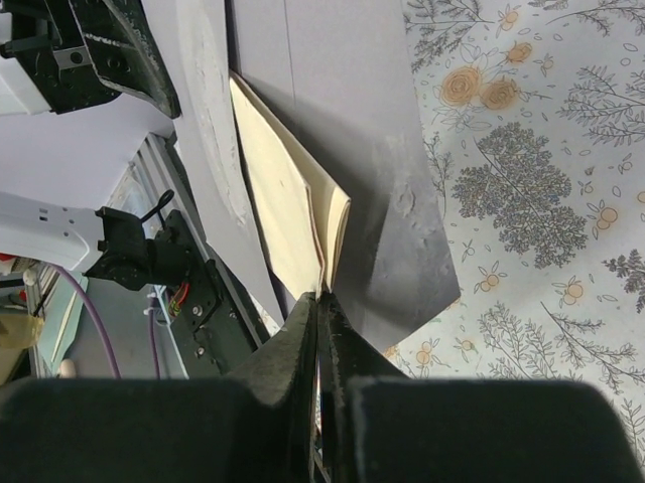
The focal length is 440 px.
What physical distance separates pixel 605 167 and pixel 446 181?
126 millimetres

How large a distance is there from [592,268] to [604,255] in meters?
0.012

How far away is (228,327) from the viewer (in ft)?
1.825

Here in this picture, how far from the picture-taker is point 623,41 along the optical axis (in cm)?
33.2

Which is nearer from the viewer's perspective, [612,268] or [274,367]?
[274,367]

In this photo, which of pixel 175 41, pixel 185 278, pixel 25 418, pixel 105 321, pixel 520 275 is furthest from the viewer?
pixel 105 321

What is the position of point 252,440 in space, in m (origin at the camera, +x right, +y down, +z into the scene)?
(-0.006, 0.017, 0.037)

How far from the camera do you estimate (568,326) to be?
31.9 centimetres

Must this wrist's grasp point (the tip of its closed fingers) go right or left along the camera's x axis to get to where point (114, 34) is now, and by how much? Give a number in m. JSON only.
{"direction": "left", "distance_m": 0.102}

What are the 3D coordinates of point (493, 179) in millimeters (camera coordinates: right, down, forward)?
(148, -53, 377)

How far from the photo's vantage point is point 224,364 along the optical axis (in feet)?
1.799

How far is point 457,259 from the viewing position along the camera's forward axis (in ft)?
1.259

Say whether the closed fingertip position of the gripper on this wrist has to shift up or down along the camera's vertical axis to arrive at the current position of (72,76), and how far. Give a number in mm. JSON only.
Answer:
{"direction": "up", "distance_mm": 140}

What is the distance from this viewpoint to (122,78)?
0.220m

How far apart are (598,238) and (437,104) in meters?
0.193

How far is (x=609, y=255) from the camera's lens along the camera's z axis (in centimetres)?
31.2

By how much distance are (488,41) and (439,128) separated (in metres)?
0.089

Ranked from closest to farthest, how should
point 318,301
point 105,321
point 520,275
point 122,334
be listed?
1. point 318,301
2. point 520,275
3. point 122,334
4. point 105,321

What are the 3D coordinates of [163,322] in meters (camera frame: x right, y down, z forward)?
(-0.241, 0.123, 0.658)

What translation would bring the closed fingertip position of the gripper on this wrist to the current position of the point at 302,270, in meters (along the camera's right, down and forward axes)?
(-0.006, -0.010, 0.003)

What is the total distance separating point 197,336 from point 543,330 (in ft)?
1.428

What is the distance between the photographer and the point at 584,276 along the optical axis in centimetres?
31.9

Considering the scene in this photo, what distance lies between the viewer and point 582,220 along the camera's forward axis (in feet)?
1.073

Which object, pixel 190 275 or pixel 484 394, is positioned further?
pixel 190 275

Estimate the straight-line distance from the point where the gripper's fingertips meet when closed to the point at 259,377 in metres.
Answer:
0.074

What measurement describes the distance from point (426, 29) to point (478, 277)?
0.263 m
